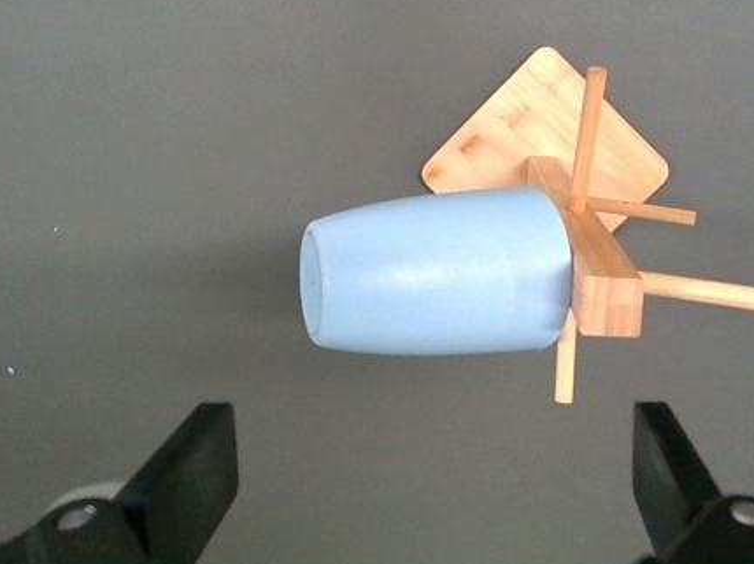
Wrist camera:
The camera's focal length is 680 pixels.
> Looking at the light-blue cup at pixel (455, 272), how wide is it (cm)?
6.6 cm
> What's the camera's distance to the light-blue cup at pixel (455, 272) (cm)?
27.1 cm
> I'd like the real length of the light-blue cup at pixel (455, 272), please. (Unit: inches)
4.5 in
